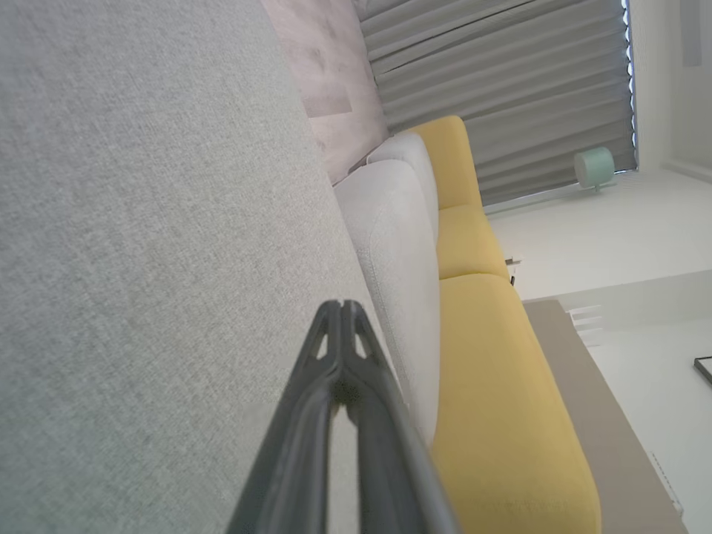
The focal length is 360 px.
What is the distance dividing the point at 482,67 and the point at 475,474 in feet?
11.00

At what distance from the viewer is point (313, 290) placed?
0.28 metres

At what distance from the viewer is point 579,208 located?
2.87m

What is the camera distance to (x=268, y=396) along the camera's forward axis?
199 mm

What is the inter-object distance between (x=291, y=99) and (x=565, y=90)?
362.7 centimetres

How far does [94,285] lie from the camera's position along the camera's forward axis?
12.4cm

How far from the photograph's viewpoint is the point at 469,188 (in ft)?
9.19

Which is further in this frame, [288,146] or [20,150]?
[288,146]

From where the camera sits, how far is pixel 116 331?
12.8cm

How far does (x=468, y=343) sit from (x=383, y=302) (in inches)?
27.32

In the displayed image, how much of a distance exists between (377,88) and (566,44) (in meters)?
1.58

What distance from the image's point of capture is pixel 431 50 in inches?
126.54

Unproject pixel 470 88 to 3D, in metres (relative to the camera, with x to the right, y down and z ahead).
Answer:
(1.011, -1.579, 3.286)

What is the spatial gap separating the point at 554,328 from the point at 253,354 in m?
1.80

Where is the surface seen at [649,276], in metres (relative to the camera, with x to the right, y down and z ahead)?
(1.447, 0.046, 1.808)

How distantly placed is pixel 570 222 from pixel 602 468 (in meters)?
2.08

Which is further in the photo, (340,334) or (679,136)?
(679,136)

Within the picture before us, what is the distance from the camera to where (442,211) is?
2.74m

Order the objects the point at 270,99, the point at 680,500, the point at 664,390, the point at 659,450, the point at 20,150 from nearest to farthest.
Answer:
the point at 20,150 < the point at 270,99 < the point at 680,500 < the point at 659,450 < the point at 664,390

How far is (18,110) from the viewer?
0.372ft

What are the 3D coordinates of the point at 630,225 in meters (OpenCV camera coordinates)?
(1.763, -0.270, 2.374)

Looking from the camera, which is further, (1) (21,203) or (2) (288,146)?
(2) (288,146)

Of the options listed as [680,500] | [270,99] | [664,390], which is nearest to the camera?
[270,99]
